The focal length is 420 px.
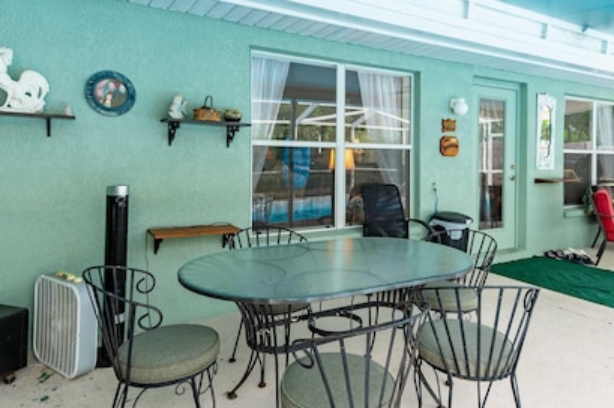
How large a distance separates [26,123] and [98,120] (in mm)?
418

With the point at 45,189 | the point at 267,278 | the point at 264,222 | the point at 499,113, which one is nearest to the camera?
the point at 267,278

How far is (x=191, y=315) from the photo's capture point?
349cm

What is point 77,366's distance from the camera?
262 centimetres

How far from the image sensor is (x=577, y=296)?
4.04 meters

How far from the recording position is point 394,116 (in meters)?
4.45

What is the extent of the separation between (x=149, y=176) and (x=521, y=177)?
454cm

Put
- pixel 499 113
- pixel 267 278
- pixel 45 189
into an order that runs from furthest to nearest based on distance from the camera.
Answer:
pixel 499 113 → pixel 45 189 → pixel 267 278

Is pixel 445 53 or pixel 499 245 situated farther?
pixel 499 245

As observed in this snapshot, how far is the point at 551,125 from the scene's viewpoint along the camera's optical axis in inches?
215

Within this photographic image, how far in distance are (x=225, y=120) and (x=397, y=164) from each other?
2.07 meters

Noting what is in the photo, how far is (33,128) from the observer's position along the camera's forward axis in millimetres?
2783

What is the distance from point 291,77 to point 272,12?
2.69 ft

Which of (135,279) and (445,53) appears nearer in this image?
(135,279)

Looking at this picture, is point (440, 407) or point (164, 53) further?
point (164, 53)

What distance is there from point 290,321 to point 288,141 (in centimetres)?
210

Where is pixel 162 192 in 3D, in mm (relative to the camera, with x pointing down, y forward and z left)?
(-100, 3245, 1090)

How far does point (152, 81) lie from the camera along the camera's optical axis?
311 centimetres

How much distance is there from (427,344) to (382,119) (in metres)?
2.83

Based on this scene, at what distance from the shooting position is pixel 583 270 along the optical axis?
4920 mm

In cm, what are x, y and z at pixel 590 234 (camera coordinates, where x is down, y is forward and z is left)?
(43, 619, -421)

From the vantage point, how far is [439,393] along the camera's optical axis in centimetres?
244

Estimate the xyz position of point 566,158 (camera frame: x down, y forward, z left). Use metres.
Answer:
(-0.67, 5.89, -3.73)
